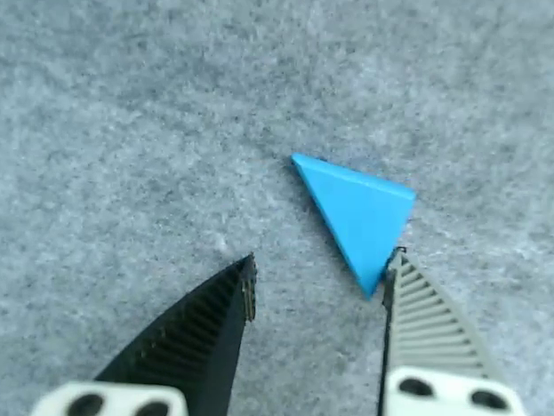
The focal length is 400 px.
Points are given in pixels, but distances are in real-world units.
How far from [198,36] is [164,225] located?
0.047 m

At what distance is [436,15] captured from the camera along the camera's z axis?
88mm

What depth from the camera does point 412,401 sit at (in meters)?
0.070

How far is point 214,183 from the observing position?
102mm

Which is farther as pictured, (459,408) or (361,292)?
(361,292)

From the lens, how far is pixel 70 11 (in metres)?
0.091

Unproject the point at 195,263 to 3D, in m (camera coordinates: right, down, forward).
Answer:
(-0.022, 0.015, 0.109)

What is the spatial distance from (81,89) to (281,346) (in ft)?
0.281

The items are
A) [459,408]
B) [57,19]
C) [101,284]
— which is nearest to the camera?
[459,408]

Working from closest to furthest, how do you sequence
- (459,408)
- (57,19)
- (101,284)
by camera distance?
1. (459,408)
2. (57,19)
3. (101,284)

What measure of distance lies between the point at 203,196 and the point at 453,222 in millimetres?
64

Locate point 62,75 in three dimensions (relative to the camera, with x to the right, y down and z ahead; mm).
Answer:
(-51, -32, 96)

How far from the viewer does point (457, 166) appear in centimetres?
9.8

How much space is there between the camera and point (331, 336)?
0.114 m

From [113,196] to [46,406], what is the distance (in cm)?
5.2

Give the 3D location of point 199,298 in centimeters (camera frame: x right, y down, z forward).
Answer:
(-1.9, 2.2, 10.0)

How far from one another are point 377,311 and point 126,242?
0.232 feet

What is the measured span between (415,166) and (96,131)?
0.259 ft

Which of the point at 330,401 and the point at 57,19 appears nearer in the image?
the point at 57,19

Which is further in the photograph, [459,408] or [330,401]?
[330,401]

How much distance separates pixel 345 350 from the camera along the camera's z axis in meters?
0.115

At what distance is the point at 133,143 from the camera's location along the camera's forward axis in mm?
100

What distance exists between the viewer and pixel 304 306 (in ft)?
0.365
